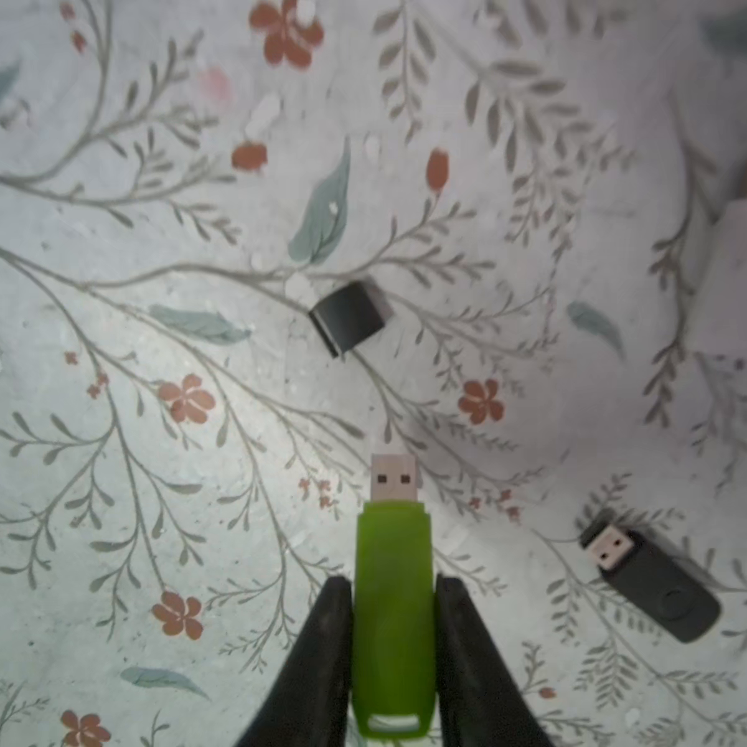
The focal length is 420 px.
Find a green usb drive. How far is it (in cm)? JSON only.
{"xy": [392, 615], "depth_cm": 8.4}
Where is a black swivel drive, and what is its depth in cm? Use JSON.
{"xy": [650, 582], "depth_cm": 13.6}
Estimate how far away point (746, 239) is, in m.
0.110
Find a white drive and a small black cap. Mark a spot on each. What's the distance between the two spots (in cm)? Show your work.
White drive: at (744, 271), depth ≈ 11.1 cm
Small black cap: at (350, 316), depth ≈ 11.3 cm
Offset in the image plane ≈ 10.6 cm
Depth offset = 11.3 - 11.1 = 0.2 cm
Straight-line distance = sqrt(offset in the image plane^2 + depth offset^2) = sqrt(10.6^2 + 0.2^2) = 10.6 cm
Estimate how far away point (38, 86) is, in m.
0.105
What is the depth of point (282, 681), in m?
0.066
